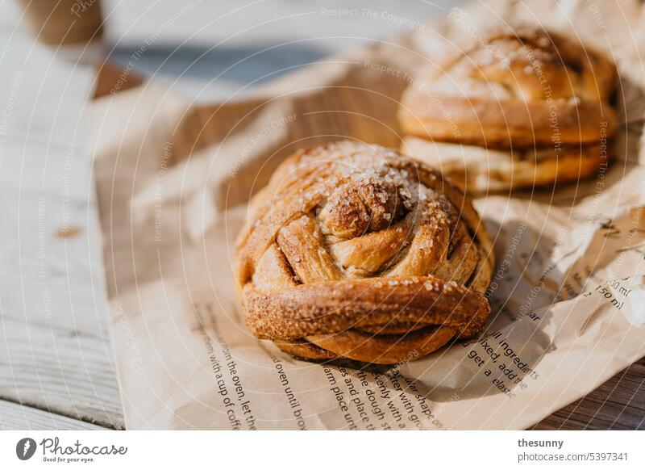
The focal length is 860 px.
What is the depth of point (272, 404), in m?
0.319
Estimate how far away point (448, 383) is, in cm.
31.8
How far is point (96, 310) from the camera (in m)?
0.375
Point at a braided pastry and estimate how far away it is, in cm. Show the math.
Pixel: (362, 258)
Endpoints: (239, 243), (490, 272)
Span in pixels = √((490 - 239)² + (272 - 243)²) = 253 px
Real span ≈ 9.5 cm
Depth = focal length · real span / span in pixels = 860 · 9.5 / 253 = 32.3 cm
